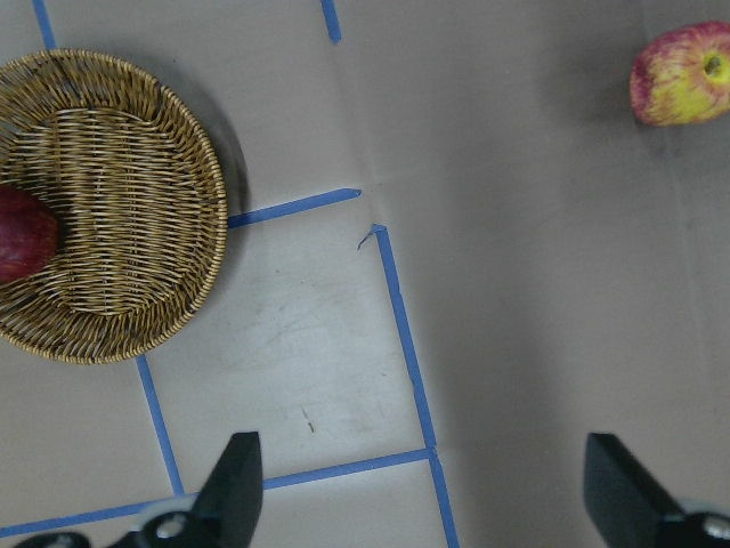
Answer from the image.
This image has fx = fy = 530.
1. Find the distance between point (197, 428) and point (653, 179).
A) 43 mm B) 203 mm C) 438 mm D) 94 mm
C
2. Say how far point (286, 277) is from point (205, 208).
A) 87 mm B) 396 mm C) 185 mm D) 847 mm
A
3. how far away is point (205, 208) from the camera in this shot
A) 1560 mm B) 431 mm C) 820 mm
B
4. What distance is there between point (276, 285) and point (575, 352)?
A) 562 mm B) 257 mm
B
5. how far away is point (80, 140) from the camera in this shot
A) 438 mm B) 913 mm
A
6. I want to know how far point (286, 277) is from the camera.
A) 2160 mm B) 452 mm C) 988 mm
B
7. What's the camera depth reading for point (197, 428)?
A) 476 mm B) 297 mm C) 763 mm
A
